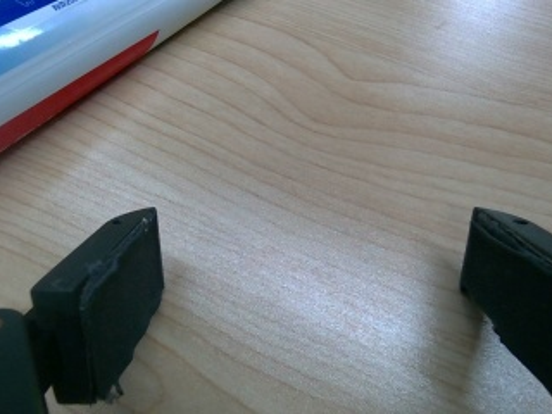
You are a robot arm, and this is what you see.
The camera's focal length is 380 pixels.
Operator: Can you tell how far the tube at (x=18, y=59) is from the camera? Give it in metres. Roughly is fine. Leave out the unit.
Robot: 0.11
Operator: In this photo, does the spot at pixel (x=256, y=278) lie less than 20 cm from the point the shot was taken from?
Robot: yes
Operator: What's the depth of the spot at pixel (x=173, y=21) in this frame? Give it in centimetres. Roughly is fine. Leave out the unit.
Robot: 14
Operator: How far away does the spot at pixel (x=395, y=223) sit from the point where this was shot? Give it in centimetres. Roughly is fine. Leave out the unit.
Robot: 11
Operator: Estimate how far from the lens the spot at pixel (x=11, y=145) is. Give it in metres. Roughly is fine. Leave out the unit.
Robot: 0.13
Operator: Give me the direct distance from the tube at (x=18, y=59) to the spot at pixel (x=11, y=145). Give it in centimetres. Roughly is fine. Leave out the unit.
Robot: 3
